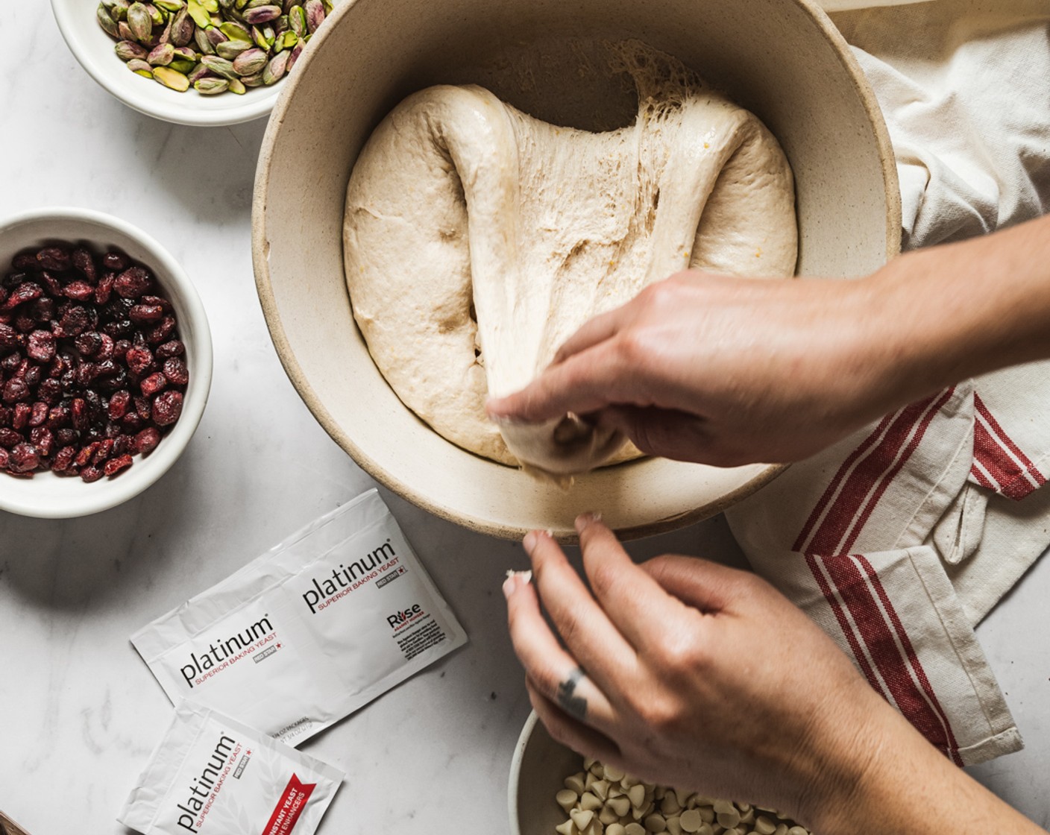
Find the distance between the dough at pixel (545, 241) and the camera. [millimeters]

Approximately 550 mm.

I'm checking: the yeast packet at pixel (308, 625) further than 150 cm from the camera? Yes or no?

No

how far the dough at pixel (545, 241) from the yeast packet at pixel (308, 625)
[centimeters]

~22.3 cm

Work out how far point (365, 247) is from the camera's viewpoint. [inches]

Its depth is about 21.6 in.

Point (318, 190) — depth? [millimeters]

Looks like 539 mm.

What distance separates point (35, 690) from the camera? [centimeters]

Roughly 63.4 cm from the viewpoint.

